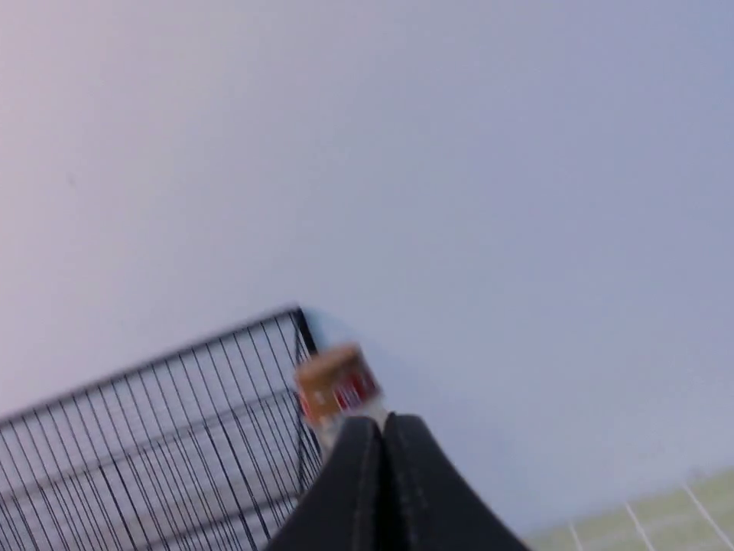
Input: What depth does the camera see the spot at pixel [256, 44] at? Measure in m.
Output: 0.544
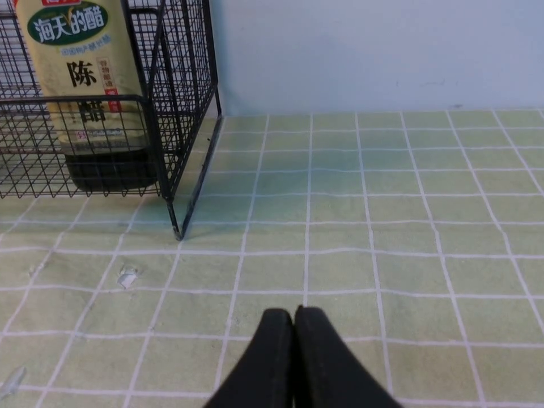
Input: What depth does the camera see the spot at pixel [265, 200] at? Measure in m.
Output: 0.449
